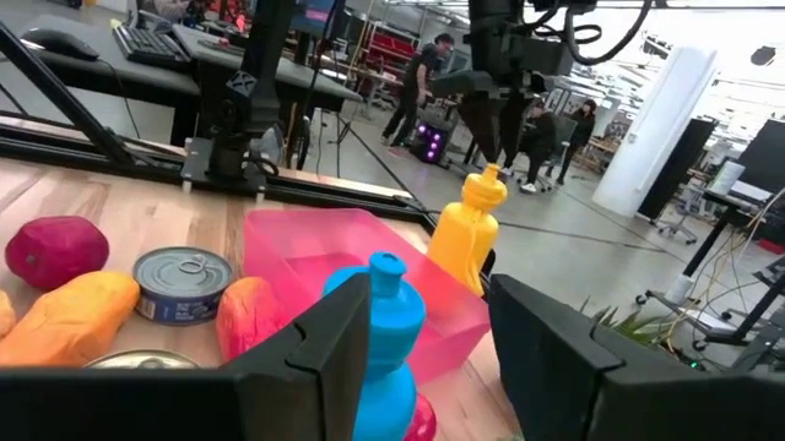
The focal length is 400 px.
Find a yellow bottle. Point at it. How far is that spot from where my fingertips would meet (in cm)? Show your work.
Where the fingertips would meet: at (432, 290), depth: about 10.9 cm
Yellow bottle: at (467, 228), depth: about 45.9 cm
Forward = object depth - fingertip depth = 45.9 - 10.9 = 35.0 cm
Right of the fingertips: about 7.5 cm
Down from the fingertips: about -1.1 cm
Straight-line distance = sqrt(forward^2 + right^2 + down^2) = sqrt(35.0^2 + 7.5^2 + (-1.1)^2) = 35.8 cm
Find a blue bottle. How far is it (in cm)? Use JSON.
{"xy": [388, 397], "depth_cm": 17.5}
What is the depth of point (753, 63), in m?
4.762
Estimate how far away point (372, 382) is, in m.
0.172
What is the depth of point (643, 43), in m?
5.218
